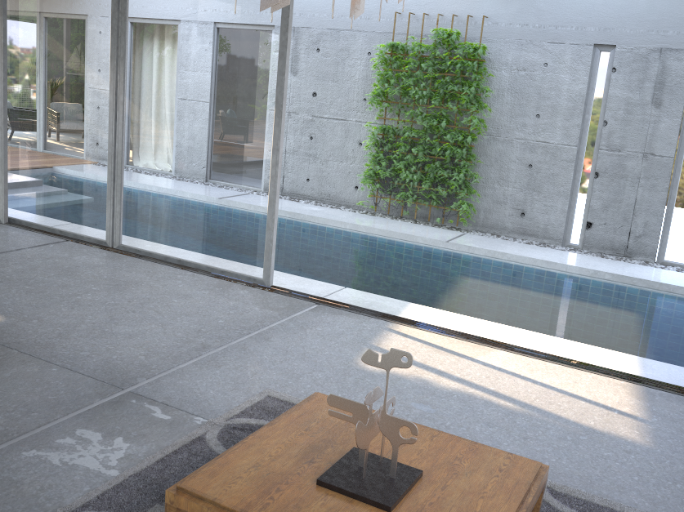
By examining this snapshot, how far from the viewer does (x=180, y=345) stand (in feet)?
15.7

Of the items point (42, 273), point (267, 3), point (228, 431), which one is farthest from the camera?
point (42, 273)

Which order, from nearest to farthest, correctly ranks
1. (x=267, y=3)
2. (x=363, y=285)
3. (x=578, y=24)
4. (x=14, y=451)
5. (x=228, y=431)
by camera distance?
(x=267, y=3) < (x=14, y=451) < (x=228, y=431) < (x=363, y=285) < (x=578, y=24)

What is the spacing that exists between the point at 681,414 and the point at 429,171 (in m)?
5.70

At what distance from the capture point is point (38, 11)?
7.02 metres

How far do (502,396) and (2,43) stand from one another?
597 cm

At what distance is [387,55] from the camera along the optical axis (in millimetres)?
9638

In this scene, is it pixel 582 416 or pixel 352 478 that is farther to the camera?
pixel 582 416

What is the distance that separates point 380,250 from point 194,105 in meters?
2.93

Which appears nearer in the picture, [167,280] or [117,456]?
[117,456]

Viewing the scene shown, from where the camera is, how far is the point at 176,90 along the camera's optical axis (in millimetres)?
6385

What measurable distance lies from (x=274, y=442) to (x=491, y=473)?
86cm

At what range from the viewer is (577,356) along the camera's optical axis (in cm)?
528

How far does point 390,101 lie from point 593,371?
221 inches

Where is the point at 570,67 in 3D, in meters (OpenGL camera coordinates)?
(2.76, 2.28, -8.70)

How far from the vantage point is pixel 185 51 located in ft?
20.6

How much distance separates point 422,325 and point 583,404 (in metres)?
1.50

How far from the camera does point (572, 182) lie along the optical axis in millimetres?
8942

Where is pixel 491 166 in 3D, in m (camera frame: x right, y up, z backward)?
(1.94, 1.15, -9.36)

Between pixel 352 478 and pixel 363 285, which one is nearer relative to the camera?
pixel 352 478

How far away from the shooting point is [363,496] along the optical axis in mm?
2569

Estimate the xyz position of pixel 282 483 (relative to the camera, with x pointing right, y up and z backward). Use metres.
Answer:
(-0.22, -0.82, -2.64)

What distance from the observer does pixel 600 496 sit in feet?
11.3
